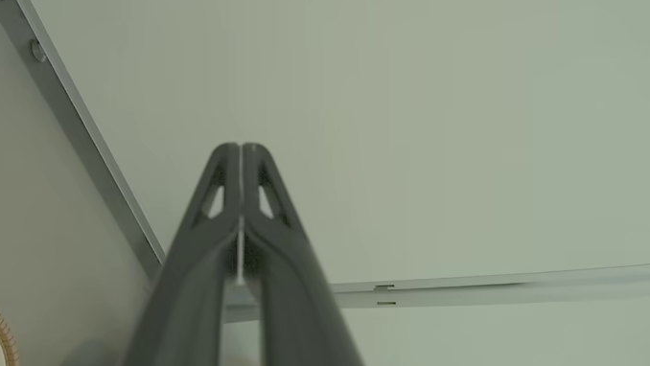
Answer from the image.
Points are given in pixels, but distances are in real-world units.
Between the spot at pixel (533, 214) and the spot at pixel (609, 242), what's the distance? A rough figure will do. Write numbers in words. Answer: fourteen centimetres
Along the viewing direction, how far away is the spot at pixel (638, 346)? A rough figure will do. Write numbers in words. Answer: one hundred two centimetres
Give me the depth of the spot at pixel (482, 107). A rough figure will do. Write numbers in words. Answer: sixty-seven centimetres
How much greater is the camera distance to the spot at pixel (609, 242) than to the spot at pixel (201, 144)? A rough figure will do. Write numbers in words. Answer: thirteen centimetres
